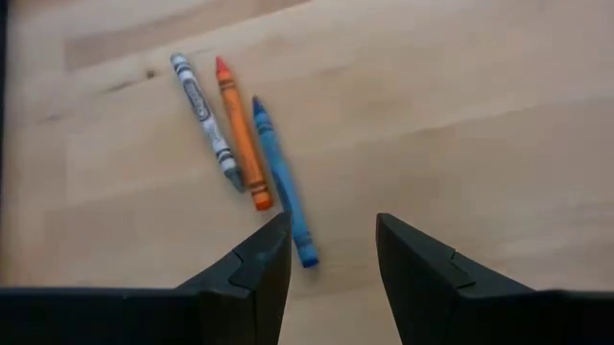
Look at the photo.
Input: Determine whether the gripper is lined up with the blue crayon at pixel (x=284, y=183) to a tolerance of 0.4 in. Reply YES or NO.
Output: NO
Input: What is the depth gap between the gripper fingertips and the grey-white crayon at pixel (x=179, y=62), along the approach direction only? Roughly is fine.
Output: 4 in
Input: How far ahead along the tool axis is the orange crayon at pixel (x=254, y=181) from the TCP? Roughly is fine.
Output: 2 in
